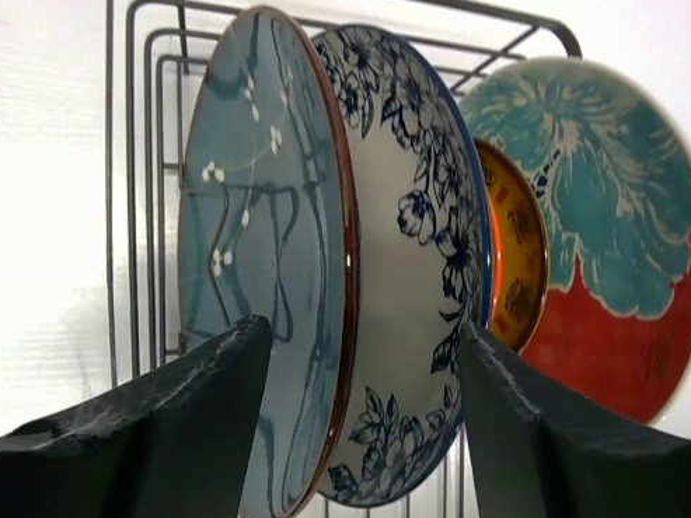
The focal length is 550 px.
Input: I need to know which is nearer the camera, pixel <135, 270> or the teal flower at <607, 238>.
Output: The teal flower at <607, 238>
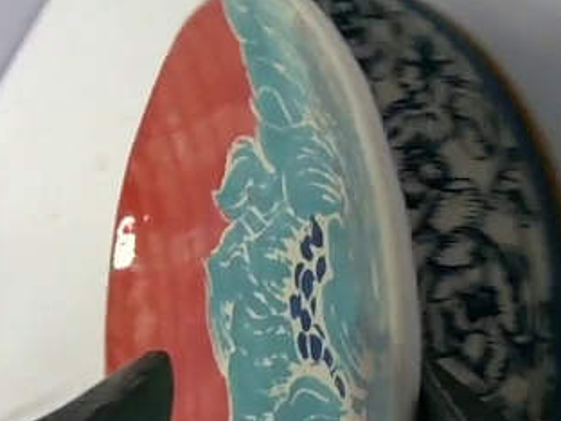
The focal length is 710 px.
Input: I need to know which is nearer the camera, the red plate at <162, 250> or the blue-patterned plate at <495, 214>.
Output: The blue-patterned plate
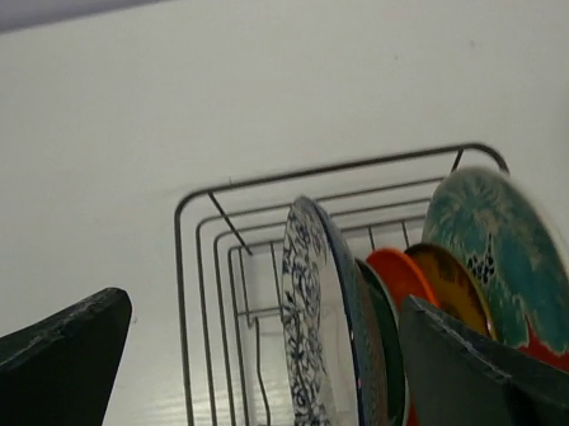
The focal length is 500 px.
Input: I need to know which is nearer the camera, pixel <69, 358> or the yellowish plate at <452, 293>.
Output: Pixel <69, 358>
